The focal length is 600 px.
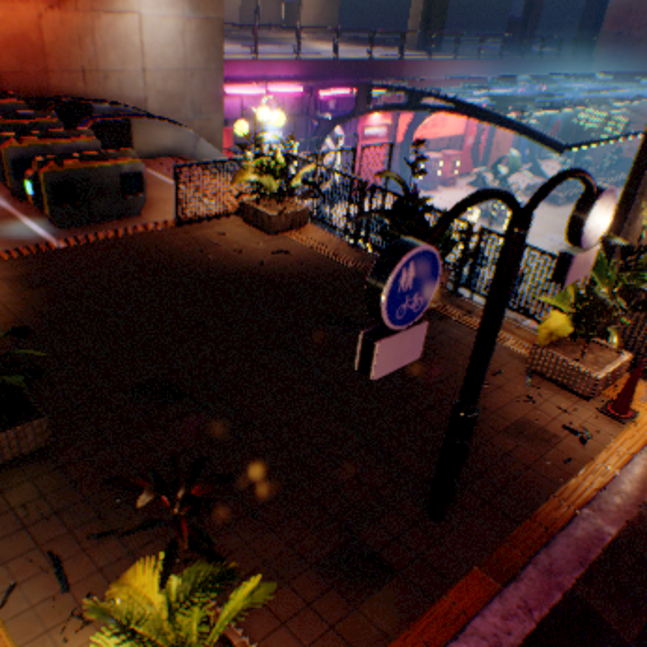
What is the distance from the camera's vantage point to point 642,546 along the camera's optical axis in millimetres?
5895

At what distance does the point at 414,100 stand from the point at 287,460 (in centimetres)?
2181

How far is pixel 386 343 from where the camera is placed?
149 inches

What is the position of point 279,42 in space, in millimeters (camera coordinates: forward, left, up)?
(48743, 3299, 21075)

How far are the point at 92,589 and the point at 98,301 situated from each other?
5.32m

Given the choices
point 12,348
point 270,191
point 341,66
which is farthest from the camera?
point 341,66

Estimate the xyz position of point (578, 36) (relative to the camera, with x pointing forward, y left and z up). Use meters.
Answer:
(66.06, -26.64, 29.31)

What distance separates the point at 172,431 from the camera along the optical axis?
6.80 m

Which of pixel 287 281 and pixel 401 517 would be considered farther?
pixel 287 281

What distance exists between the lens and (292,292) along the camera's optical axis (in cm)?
1025

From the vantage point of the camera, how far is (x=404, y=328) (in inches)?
153

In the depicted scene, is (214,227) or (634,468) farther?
(214,227)

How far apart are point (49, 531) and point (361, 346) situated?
364cm

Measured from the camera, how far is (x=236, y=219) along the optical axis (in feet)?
42.8

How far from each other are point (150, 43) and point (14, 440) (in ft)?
55.3

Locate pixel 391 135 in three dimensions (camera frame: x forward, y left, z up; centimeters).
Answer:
(3570, -394, 1046)

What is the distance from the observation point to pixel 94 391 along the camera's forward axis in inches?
288

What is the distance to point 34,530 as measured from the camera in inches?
212

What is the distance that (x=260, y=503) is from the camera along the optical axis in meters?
5.93

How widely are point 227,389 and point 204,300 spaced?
8.20 feet

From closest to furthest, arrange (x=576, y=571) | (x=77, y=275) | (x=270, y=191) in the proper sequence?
(x=576, y=571), (x=77, y=275), (x=270, y=191)

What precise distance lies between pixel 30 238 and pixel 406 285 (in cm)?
952

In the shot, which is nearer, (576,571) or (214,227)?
(576,571)
